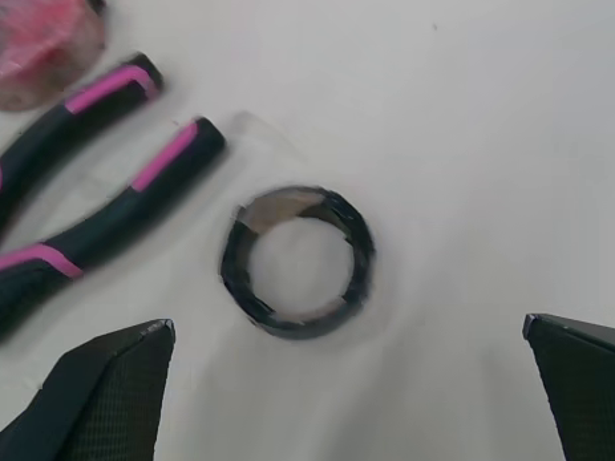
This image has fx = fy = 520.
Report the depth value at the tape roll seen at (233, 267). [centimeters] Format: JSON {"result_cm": 14.4}
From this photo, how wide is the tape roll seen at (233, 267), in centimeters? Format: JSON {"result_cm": 4.2}
